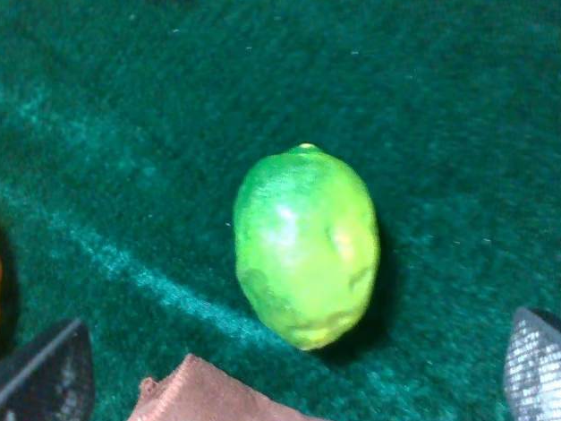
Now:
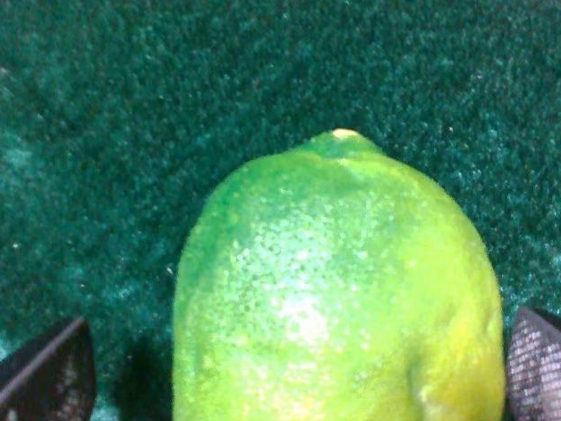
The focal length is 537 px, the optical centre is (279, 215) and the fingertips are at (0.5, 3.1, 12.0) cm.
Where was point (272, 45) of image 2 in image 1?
[273, 107]
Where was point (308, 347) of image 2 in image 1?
[286, 219]
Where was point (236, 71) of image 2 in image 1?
[256, 121]
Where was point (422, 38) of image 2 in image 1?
[348, 99]
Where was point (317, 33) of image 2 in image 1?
[295, 100]
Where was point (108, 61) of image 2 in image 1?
[191, 120]
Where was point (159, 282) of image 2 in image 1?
[222, 230]
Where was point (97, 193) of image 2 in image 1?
[189, 186]
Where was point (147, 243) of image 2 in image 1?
[215, 211]
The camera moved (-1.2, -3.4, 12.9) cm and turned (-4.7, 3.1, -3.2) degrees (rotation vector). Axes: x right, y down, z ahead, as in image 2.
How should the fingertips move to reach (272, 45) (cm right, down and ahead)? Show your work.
In image 1: (273, 107)
Lens distortion: small
Without the rotation = (273, 107) rotated by (4.7, -3.1, 3.2) degrees = (251, 59)
Disparity in x = 251 − 272 = -21 px
Pixels from centre = 251 − 279 = -28 px
Depth = (focal length × move right − pixels from centre × move ahead) ÷ disparity = (537 × (-1.2) − (-28) × 12.9) ÷ (-21) = (-644.4 − (-361.2)) ÷ (-21) = -283.2 ÷ (-21) = 13.5 cm
Right of the camera = (x − centre x) × depth ÷ focal length = (272 − 279) × 13.5 ÷ 537 = -0.2 cm
Down from the camera = (y − centre y) × depth ÷ focal length = (45 − 215) × 13.5 ÷ 537 = -4.3 cm
Offset = (right, down, depth) − fingertips = (-0.2, -4.3, 13.5) − (0.5, 3.1, 12.0) = (-0.7, -7.4, 1.5) cm
Between the fingers? no
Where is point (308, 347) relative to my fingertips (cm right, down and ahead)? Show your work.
In image 1: (286, 219)
Lens distortion: small
Without the rotation = (286, 219) rotated by (4.7, -3.1, 3.2) degrees = (258, 174)
Disparity in y = 174 − 347 = -173 px
Pixels from centre = 174 − 215 = -41 px
Depth = (focal length × move down − pixels from centre × move ahead) ÷ disparity = (537 × (-3.4) − (-41) × 12.9) ÷ (-173) = (-1825.8 − (-528.9)) ÷ (-173) = -1296.9 ÷ (-173) = 7.5 cm
Right of the camera = (x − centre x) × depth ÷ focal length = (308 − 279) × 7.5 ÷ 537 = 0.4 cm
Down from the camera = (y − centre y) × depth ÷ focal length = (347 − 215) × 7.5 ÷ 537 = 1.8 cm
Offset = (right, down, depth) − fingertips = (0.4, 1.8, 7.5) − (0.5, 3.1, 12.0) = (-0.1, -1.3, -4.5) cm
Between the fingers? no
